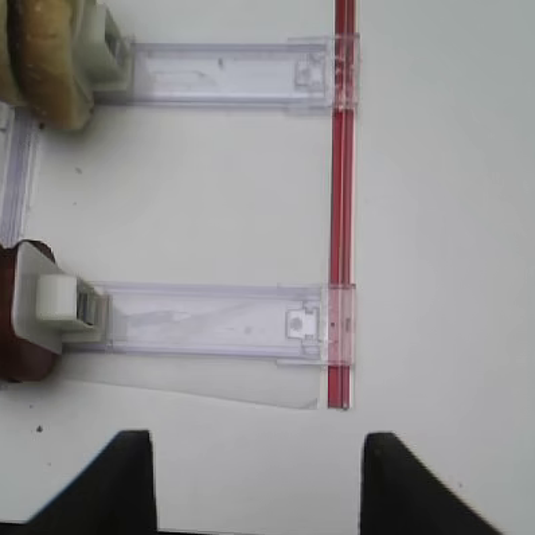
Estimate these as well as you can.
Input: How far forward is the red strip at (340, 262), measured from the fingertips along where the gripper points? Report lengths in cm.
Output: About 20.1 centimeters.
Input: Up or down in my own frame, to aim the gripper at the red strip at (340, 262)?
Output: Down.
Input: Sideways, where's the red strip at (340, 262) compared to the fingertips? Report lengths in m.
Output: Right by 0.041 meters.
